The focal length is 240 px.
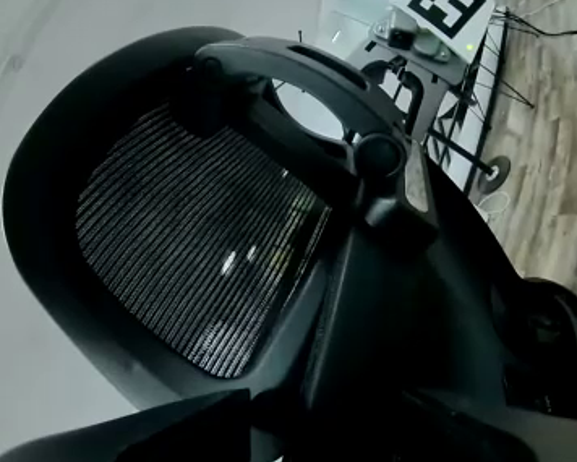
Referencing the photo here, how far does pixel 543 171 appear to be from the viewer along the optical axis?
1285 millimetres

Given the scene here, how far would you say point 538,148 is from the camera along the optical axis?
1391mm

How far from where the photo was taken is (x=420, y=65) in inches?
8.39

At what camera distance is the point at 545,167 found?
1.273 m

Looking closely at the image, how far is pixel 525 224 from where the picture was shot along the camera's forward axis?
4.281 ft

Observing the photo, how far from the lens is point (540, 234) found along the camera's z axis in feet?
3.762

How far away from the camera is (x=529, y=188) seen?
1.382 metres

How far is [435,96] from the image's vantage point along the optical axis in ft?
0.727

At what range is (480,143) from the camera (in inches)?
85.57
